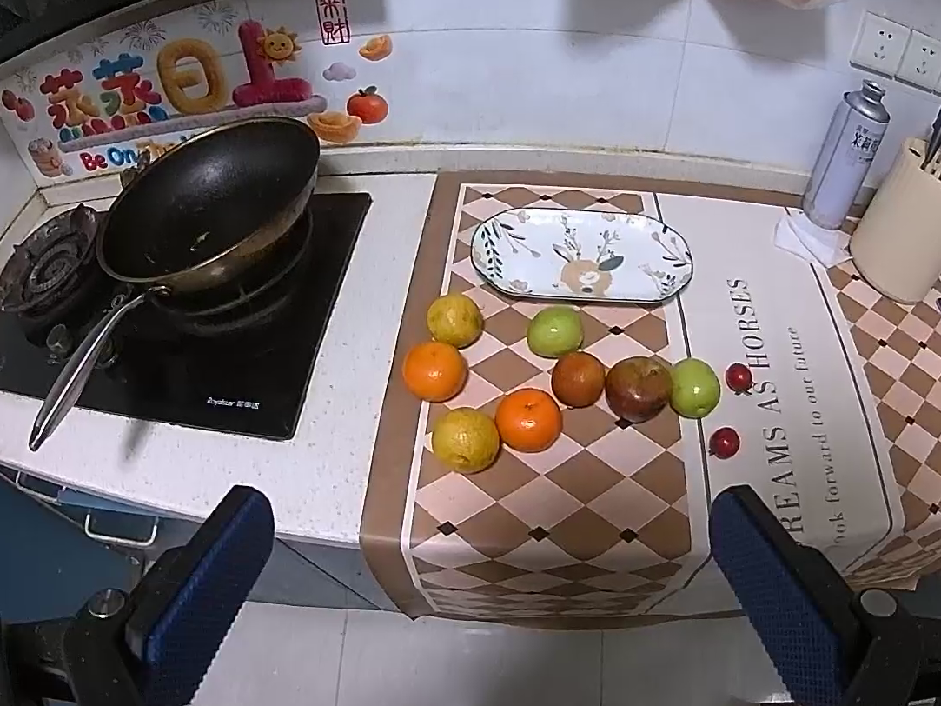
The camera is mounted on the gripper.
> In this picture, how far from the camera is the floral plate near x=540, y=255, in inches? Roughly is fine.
26 inches
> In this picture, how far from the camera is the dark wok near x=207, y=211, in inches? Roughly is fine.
26 inches
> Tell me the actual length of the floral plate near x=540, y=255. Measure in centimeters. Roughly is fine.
28 centimeters
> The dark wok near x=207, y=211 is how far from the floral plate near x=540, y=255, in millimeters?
462 millimeters
